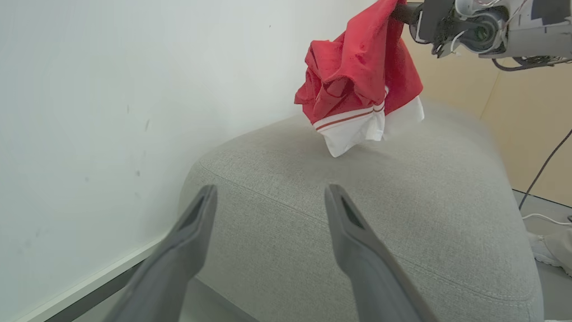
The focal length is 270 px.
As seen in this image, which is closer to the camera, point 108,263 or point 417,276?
point 417,276

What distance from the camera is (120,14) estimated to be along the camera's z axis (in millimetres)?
407

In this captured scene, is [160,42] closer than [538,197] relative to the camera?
Yes

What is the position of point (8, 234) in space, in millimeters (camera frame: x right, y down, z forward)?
(-398, 104, 341)

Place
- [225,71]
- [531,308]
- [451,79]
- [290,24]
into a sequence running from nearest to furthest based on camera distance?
1. [531,308]
2. [225,71]
3. [290,24]
4. [451,79]

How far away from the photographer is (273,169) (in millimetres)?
425

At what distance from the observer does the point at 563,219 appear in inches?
45.86

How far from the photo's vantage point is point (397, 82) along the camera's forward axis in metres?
0.423

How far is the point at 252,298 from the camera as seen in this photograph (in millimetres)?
410

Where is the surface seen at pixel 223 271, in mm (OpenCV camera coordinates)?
(-103, 183, 426)

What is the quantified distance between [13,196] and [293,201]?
39.5 centimetres

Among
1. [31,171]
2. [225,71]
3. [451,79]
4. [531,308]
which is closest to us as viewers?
[531,308]

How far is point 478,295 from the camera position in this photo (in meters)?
0.291

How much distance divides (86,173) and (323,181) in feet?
1.269

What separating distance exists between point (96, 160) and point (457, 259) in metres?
0.545

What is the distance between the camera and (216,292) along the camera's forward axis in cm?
45.6

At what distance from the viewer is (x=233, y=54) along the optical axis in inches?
25.49

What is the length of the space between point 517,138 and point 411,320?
1493 mm

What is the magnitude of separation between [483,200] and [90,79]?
624 mm

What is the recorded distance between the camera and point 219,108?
66.1 cm

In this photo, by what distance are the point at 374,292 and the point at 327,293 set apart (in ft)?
1.005

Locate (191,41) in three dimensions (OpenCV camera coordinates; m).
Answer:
(-0.185, -0.235, 0.535)

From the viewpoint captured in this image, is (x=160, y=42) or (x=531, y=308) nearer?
(x=531, y=308)
